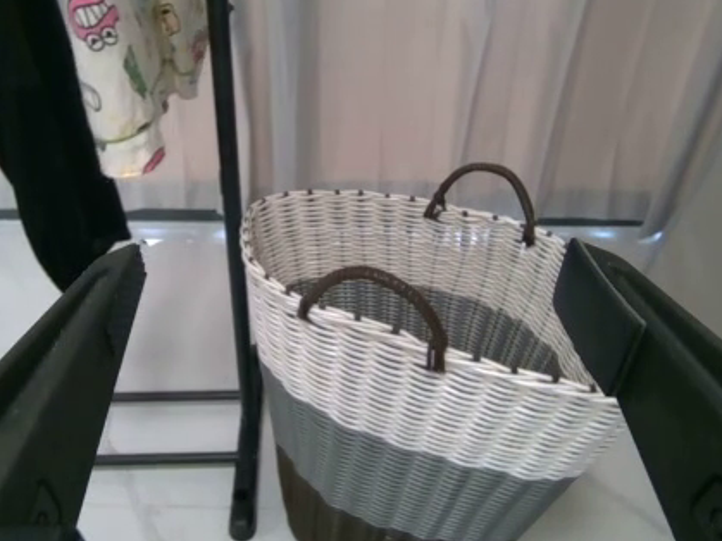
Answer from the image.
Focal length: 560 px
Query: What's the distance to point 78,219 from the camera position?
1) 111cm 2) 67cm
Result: 2
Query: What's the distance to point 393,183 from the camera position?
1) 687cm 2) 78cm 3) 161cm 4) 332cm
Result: 3
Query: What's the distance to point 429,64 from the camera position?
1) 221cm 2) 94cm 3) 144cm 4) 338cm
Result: 3
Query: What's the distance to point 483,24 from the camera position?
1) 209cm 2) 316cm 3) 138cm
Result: 3
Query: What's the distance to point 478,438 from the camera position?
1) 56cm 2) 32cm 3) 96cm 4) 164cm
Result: 1
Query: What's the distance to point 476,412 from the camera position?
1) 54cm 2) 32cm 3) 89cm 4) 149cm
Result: 1
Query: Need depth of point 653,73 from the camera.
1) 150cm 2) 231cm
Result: 1
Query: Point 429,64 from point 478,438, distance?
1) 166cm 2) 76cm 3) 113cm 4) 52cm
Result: 3
